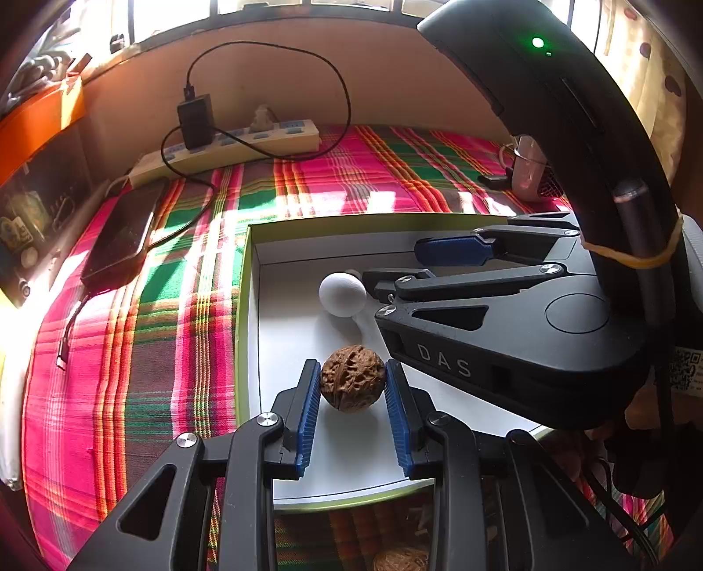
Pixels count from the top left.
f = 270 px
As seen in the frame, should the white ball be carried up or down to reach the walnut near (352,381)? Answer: Down
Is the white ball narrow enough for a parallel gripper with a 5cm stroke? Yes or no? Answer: Yes
